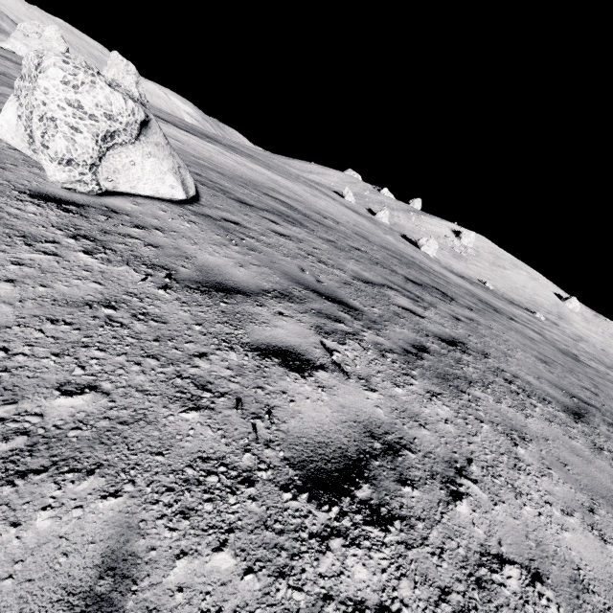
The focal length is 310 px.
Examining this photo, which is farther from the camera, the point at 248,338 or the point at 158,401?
the point at 248,338

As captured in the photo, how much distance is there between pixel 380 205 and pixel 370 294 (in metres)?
67.9

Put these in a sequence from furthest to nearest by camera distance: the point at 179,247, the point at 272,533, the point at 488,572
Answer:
the point at 179,247
the point at 488,572
the point at 272,533

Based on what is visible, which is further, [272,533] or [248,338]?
[248,338]

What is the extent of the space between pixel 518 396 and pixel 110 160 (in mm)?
6085

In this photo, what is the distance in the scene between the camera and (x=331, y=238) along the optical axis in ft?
32.4

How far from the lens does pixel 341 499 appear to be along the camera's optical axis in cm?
165

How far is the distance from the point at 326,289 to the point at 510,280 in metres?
64.3

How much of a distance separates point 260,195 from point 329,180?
7341cm

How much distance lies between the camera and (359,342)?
341cm

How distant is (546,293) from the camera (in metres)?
61.4

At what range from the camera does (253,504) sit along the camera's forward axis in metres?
1.45

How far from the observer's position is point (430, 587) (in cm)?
143

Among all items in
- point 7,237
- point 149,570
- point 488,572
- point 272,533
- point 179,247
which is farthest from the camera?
point 179,247

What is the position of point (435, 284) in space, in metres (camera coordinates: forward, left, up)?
(12.14, -5.10, 0.85)

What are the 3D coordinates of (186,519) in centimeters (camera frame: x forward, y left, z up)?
(129, 50, -89)

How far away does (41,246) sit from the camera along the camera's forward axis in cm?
260

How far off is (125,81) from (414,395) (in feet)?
231

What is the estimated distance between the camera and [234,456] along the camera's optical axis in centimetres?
162

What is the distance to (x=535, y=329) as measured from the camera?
19.9 meters

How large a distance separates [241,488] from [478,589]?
1275 mm

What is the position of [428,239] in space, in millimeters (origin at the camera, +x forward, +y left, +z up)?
(39500, -15738, 8579)

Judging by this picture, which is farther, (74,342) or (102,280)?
(102,280)
